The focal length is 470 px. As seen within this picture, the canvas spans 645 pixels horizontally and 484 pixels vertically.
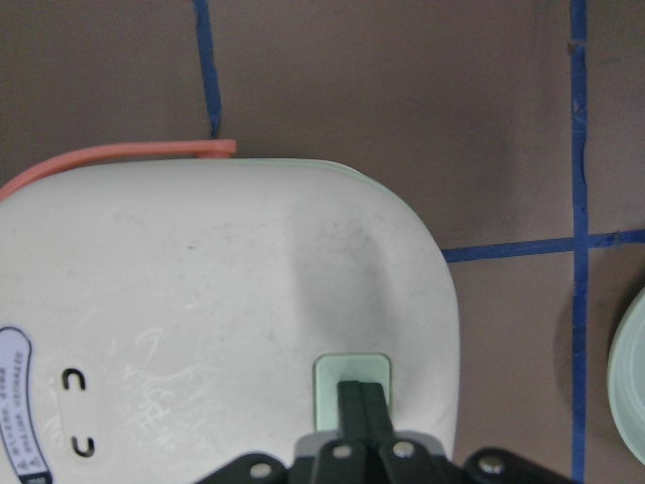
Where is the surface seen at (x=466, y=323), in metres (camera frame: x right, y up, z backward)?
(0.101, -0.062, -0.341)

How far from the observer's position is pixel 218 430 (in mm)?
164

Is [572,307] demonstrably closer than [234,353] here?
No

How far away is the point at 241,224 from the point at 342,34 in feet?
0.650

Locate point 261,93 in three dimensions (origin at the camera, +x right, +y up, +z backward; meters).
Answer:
(-0.045, 0.098, -0.313)

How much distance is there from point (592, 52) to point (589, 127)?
0.156 feet

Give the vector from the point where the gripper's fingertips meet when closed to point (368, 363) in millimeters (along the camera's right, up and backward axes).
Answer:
(3, 17, -3)

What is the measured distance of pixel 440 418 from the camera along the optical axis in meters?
0.168

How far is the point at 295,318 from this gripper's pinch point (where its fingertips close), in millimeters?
39

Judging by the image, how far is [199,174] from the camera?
0.167m

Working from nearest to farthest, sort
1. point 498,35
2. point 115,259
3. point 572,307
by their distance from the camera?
point 115,259, point 498,35, point 572,307

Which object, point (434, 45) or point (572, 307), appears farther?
point (572, 307)

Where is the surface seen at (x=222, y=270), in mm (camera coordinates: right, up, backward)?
(-36, -11, -159)

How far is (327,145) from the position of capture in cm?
31.9

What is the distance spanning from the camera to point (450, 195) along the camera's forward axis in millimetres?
323

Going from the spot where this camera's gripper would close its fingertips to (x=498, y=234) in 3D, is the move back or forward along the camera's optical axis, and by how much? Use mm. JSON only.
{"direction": "forward", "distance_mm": 167}

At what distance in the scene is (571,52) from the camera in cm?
30.2

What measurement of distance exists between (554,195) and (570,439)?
0.190m

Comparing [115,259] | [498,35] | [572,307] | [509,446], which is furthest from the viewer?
[509,446]

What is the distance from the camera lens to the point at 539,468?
10.5 cm

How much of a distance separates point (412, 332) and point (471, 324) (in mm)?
194

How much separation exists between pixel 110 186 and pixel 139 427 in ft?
0.279

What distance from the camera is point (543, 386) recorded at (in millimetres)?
349

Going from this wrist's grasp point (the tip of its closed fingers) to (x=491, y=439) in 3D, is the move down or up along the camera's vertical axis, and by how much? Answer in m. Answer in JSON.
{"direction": "down", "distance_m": 0.094}

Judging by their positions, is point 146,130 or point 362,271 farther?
point 146,130

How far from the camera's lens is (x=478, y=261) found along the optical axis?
1.087 feet

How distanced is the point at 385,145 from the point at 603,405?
25.6cm
